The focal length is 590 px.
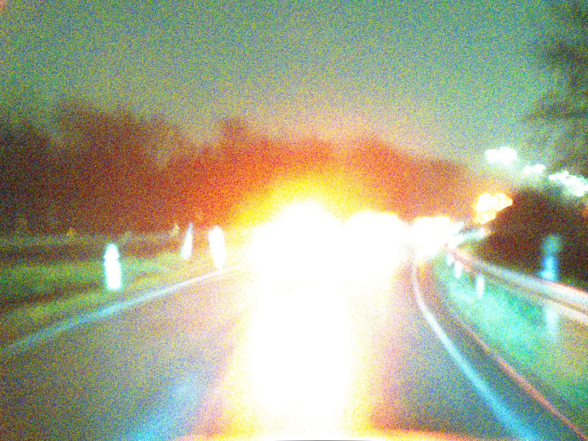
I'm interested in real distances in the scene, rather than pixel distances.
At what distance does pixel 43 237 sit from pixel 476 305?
71.8 feet

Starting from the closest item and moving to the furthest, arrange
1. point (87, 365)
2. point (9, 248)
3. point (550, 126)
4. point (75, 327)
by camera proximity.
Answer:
point (87, 365) < point (75, 327) < point (9, 248) < point (550, 126)

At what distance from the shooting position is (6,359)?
255 inches

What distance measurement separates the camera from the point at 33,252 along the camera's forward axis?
26.0m

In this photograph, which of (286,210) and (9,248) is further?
(9,248)

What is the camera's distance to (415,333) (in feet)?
25.6

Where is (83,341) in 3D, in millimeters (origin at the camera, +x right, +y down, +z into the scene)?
(-2603, 1431, 7483)

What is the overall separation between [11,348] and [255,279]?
17.6 ft

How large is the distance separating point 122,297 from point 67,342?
13.1ft

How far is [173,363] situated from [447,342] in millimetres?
3359

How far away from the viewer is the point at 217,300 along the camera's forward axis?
1105cm

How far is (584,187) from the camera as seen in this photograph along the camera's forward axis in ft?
40.7

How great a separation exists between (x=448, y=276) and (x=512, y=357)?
26.2 ft

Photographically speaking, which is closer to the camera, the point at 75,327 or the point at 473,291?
the point at 75,327

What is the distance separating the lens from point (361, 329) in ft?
26.4

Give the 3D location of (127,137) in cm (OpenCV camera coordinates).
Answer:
(-1712, -816, 6191)

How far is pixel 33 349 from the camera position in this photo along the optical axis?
698 centimetres

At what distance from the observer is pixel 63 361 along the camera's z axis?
6.40m

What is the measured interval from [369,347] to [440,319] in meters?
2.28

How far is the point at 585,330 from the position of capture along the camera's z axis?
693 centimetres

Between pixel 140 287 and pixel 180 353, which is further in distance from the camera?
pixel 140 287

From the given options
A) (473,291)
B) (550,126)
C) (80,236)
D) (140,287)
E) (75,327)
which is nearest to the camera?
(75,327)

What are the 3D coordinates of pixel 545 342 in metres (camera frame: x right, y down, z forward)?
(2.89, 1.33, 6.68)
